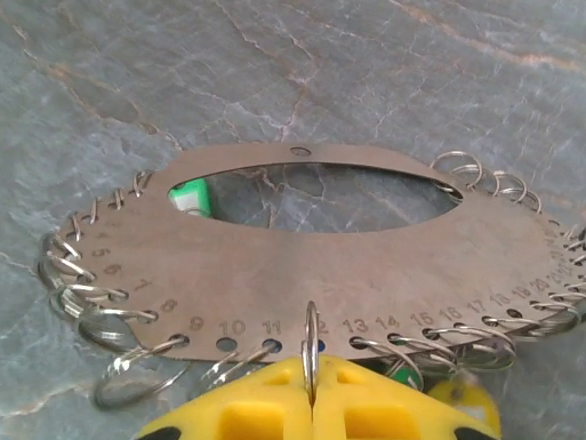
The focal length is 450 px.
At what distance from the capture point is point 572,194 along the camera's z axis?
0.197 meters

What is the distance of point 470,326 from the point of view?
0.112 m

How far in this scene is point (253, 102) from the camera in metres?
0.224

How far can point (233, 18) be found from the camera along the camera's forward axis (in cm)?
26.4

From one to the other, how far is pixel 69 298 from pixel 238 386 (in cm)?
5.3

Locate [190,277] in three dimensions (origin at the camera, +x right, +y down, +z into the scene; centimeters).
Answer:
(-2.5, 1.4, 11.3)

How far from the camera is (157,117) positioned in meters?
0.216

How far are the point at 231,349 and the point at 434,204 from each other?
0.410ft

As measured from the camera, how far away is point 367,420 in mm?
72

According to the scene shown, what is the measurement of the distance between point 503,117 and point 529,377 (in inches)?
5.25

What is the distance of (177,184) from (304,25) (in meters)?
0.159

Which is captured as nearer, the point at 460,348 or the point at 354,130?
the point at 460,348

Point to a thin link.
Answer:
(310, 335)

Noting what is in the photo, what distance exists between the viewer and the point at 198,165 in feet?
0.540

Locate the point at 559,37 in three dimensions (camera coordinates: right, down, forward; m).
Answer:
(0.167, -0.115, 0.268)

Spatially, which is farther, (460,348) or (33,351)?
(33,351)

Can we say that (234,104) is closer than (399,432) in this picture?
No

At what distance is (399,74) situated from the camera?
241 mm

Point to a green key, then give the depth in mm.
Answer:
(189, 198), 154 mm
